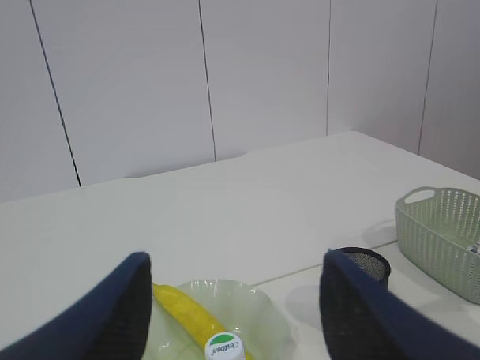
> which way in the cam pic up or down so the jaws face the bottle cap at (225, 352)
A. up
B. down
B
> Is the bottle cap at (225, 352) left or right of the gripper, and by how much?
0.5 cm left
> From the fingertips, how far forward (along the gripper axis) is the bottle cap at (225, 352)?
A. 23.8 cm
B. 14.3 cm
B
